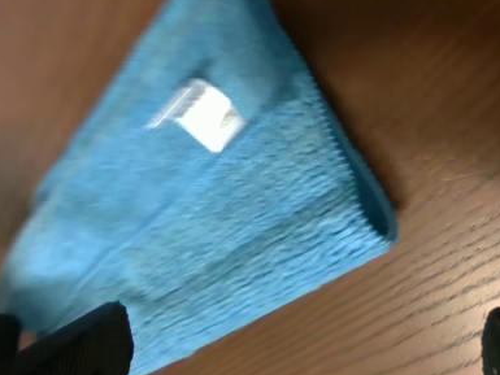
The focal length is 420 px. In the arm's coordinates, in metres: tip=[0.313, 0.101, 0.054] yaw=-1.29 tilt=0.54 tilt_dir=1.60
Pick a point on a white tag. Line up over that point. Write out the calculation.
White tag: at (207, 114)
Going straight down, the gripper lands at: (391, 241)
Gap right in the image ≈ -0.072 m
Gap up in the image ≈ 0.039 m
Image right, in the arm's axes = (cos(yaw), sin(yaw)) = (cos(-1.29), sin(-1.29)) = (0.277, -0.961)
Image up, in the arm's axes = (-sin(yaw), cos(yaw)) = (0.961, 0.277)
Move = gap right · image right + gap up · image up = -0.072 · (0.277, -0.961) + 0.039 · (0.961, 0.277) = (0.018, 0.080) m
Target = tip + move = (0.313, 0.101) + (0.018, 0.080) = (0.331, 0.181) m
Length of the move = √(0.018² + 0.080²) = 0.082 m
Lined up before moving (within 0.02 m)? 0.082 ≥ 0.02, so no
